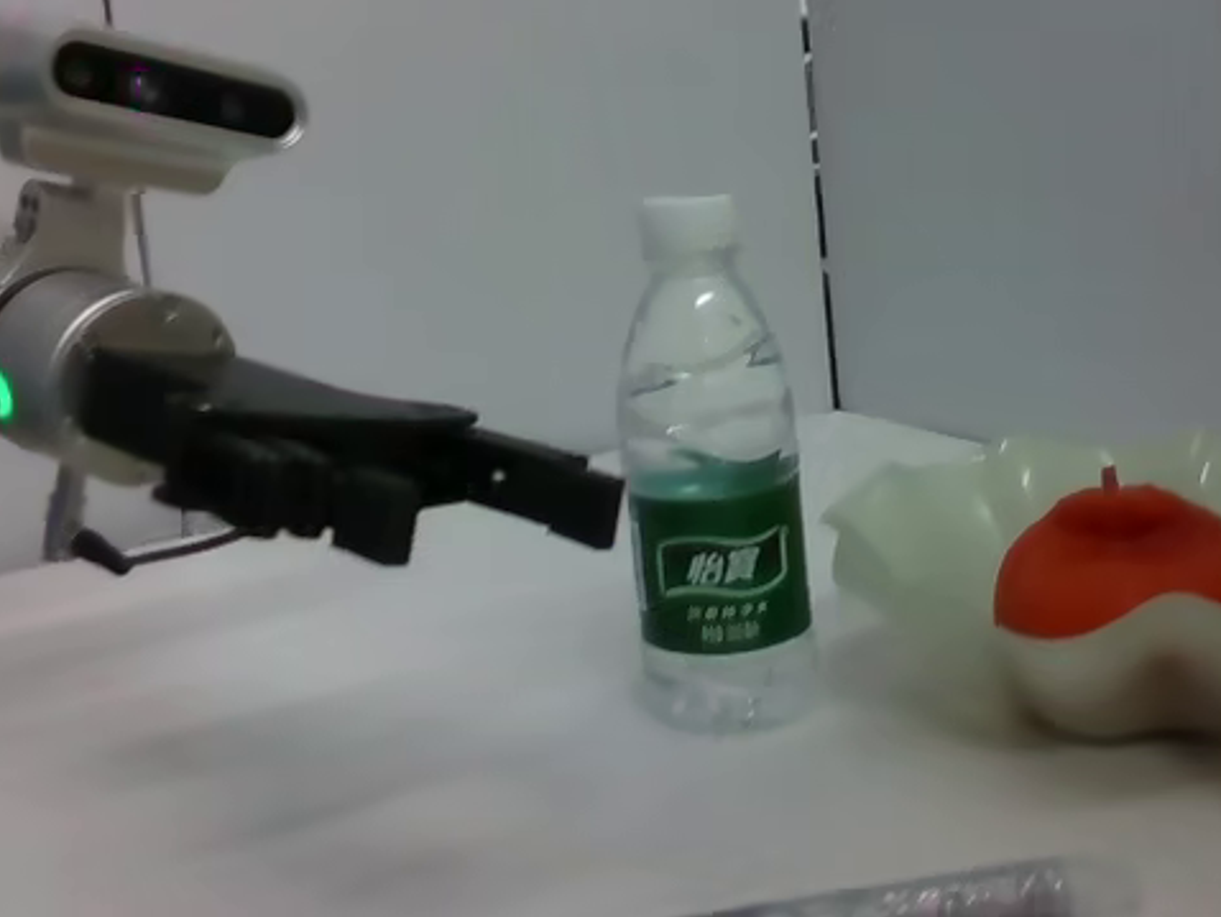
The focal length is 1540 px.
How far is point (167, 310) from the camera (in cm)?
44.0
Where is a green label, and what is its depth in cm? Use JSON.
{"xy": [721, 560], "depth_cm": 50.3}
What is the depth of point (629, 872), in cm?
43.2
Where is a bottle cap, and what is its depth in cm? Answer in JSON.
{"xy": [675, 226], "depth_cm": 50.0}
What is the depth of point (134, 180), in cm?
45.8
